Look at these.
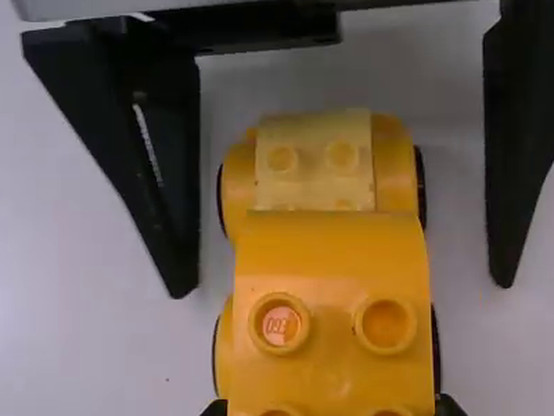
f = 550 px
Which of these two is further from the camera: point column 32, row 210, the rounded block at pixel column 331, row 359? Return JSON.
{"result": "point column 32, row 210"}

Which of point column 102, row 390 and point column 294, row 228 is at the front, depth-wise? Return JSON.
{"result": "point column 294, row 228"}

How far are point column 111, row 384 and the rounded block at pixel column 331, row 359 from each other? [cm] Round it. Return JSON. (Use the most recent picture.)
{"result_cm": 12}

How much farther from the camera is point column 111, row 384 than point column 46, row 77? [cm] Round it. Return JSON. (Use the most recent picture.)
{"result_cm": 4}

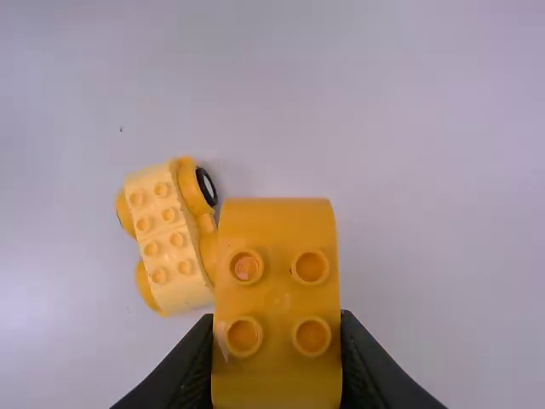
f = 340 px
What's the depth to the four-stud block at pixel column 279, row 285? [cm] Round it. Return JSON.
{"result_cm": 8}

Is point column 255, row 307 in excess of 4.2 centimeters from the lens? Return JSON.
{"result": true}

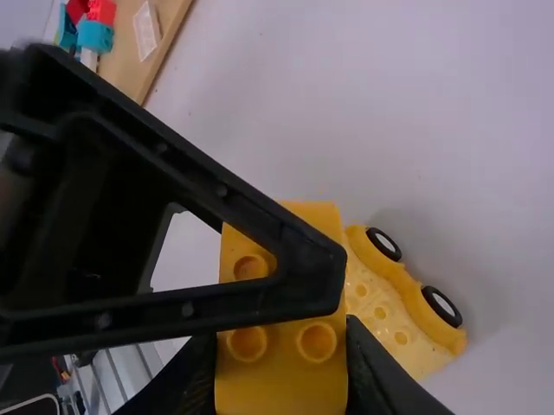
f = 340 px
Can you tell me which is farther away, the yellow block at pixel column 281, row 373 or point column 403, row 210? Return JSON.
{"result": "point column 403, row 210"}

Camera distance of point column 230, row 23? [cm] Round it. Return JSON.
{"result_cm": 32}

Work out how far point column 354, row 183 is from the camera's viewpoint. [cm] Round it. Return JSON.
{"result_cm": 24}

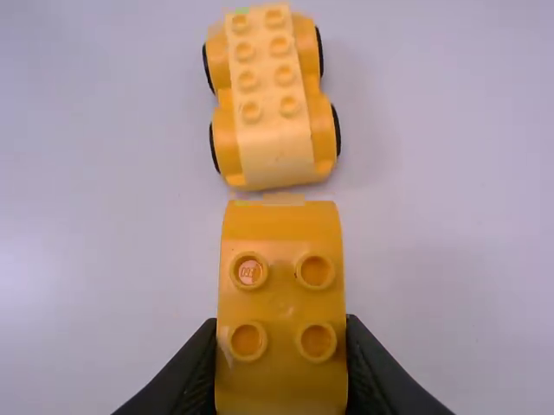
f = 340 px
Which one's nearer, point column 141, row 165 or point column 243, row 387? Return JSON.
{"result": "point column 243, row 387"}

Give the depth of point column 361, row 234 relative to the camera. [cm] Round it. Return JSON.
{"result_cm": 17}

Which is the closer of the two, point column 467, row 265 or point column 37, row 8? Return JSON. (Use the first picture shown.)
{"result": "point column 37, row 8"}

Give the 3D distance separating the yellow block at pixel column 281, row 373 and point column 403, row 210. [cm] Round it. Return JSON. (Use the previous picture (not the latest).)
{"result_cm": 17}

